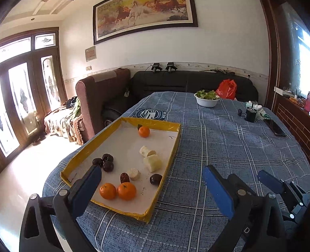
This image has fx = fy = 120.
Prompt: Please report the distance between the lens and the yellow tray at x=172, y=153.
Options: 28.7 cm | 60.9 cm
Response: 28.7 cm

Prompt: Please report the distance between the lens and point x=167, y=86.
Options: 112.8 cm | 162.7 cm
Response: 162.7 cm

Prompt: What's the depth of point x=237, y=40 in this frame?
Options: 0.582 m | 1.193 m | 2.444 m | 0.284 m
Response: 1.193 m

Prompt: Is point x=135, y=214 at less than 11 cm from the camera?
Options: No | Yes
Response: No

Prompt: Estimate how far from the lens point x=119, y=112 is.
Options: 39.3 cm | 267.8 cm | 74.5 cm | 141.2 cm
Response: 141.2 cm

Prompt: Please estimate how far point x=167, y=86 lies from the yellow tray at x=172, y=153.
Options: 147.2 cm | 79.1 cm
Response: 147.2 cm

